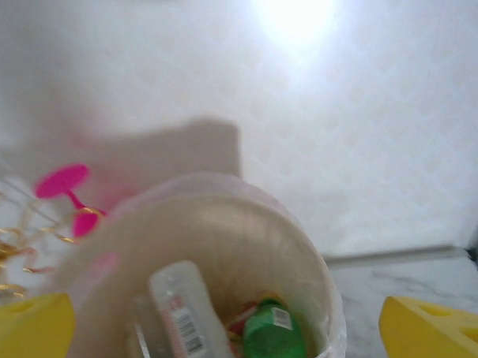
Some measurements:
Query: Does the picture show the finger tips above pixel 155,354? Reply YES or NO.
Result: YES
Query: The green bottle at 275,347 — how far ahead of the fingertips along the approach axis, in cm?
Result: roughly 12.7 cm
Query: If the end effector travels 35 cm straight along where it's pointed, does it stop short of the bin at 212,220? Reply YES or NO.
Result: NO
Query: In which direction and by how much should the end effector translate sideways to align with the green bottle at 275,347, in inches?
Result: right 1.7 in
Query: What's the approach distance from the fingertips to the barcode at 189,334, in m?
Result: roughly 0.139 m
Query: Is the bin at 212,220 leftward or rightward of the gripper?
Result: left
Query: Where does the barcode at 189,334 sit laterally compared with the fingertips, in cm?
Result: left 3.6 cm
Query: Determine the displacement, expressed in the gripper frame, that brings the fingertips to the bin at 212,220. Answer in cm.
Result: left 1.9 cm, down 11.2 cm, forward 25.1 cm
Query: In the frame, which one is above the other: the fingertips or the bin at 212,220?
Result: the bin at 212,220
